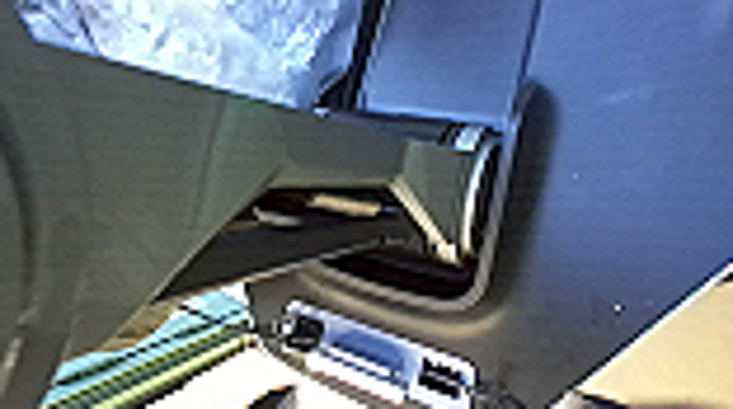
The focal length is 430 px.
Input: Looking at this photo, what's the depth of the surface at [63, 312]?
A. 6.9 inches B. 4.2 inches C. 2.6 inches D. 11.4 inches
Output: B.
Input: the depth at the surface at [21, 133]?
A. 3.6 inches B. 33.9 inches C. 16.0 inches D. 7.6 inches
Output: A.
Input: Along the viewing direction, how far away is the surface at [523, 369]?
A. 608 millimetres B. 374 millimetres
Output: B.
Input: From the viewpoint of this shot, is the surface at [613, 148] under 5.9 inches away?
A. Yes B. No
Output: B.
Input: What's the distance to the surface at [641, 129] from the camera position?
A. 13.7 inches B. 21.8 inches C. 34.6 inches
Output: A.
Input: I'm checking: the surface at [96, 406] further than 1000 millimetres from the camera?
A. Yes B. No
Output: B.
